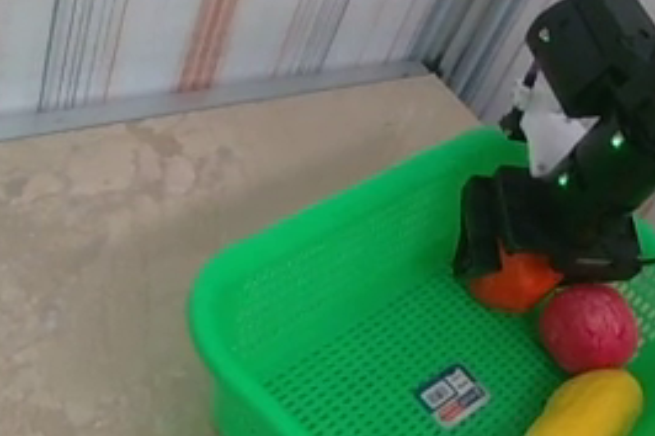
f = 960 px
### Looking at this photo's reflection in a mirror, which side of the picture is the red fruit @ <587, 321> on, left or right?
Left.

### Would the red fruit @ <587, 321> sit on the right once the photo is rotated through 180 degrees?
No.

